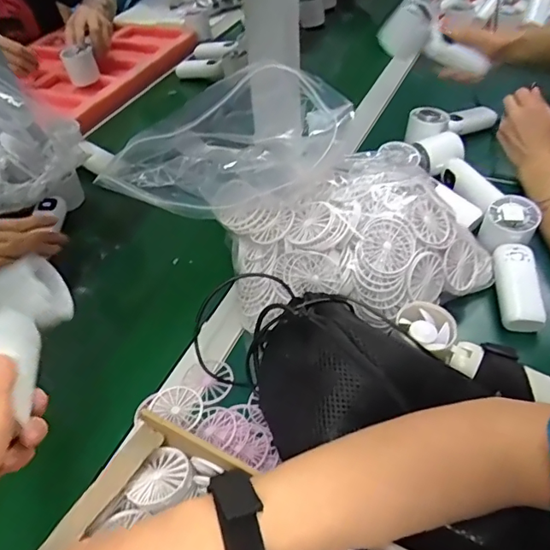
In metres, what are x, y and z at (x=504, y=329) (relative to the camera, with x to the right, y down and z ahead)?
(0.235, 0.056, 0.510)

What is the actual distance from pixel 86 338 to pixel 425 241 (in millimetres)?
412

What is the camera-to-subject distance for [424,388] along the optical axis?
14.65 inches

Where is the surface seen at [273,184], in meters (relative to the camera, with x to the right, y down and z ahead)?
(-0.001, -0.095, 0.528)

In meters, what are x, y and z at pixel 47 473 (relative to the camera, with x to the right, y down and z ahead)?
(-0.268, 0.234, 0.570)

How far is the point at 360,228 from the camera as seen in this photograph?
1.504 ft

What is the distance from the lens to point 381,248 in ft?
1.49

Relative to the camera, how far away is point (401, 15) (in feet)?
2.00

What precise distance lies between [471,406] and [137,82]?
769mm

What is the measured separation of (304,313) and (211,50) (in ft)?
2.61

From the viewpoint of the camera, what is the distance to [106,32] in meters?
0.95

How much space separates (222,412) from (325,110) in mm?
289

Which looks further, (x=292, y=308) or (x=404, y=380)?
(x=292, y=308)

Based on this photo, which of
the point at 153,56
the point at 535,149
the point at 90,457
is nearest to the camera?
the point at 90,457

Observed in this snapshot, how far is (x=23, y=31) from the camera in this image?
1.04 m

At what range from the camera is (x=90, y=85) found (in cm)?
93.4

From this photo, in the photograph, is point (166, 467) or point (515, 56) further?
point (515, 56)

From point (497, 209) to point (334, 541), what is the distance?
40.5 centimetres

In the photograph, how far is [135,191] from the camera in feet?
1.58

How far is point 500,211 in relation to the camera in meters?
0.54

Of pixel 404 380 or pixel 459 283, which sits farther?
pixel 459 283

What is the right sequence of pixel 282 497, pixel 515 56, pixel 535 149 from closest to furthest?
pixel 282 497 → pixel 535 149 → pixel 515 56

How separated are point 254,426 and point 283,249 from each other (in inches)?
6.64
